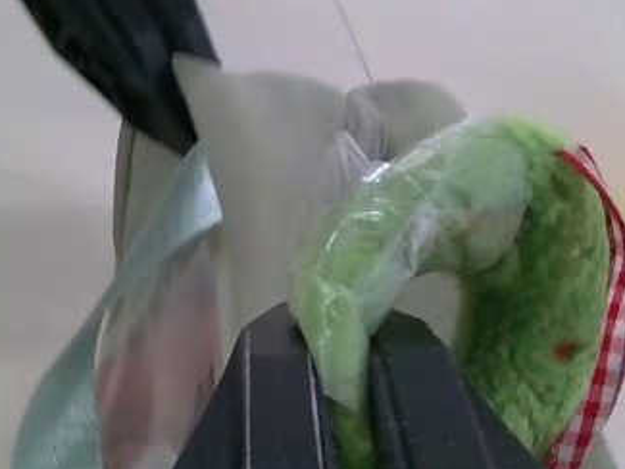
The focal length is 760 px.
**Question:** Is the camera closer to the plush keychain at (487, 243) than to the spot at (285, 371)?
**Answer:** no

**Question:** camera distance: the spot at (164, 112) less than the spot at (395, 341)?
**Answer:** no

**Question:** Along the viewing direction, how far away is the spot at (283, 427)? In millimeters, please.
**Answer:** roughly 63 millimeters

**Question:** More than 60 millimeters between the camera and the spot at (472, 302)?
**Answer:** yes

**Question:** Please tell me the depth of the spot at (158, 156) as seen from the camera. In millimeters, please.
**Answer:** roughly 180 millimeters

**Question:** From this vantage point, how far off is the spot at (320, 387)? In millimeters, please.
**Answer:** roughly 69 millimeters

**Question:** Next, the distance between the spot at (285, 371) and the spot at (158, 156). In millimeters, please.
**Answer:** roughly 121 millimeters

